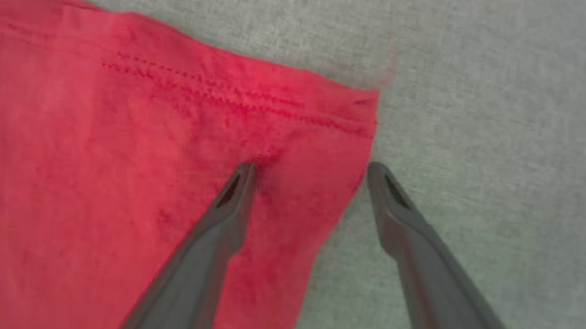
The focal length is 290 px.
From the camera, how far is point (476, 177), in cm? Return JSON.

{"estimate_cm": 12.0}

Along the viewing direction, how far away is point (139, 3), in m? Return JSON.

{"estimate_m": 0.118}

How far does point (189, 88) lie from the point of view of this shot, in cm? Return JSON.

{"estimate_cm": 11.6}

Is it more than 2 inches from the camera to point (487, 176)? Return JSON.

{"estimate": true}

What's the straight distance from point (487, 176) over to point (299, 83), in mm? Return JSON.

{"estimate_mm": 92}

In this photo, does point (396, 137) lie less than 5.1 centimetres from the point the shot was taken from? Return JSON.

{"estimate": false}

